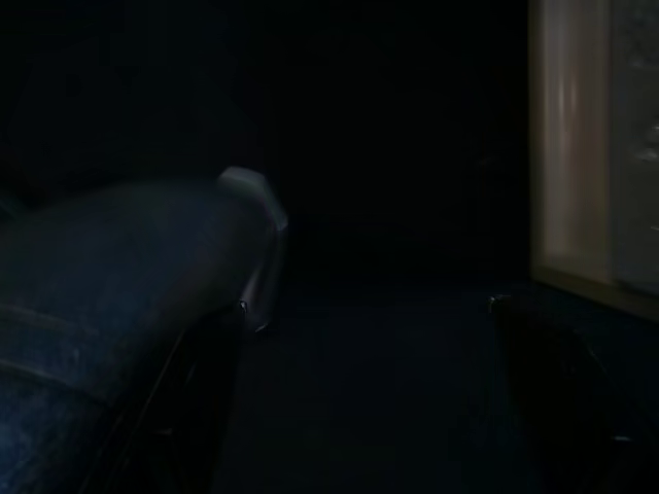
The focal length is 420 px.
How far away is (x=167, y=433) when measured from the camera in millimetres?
66

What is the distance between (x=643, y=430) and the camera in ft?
0.21

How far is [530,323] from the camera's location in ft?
0.31
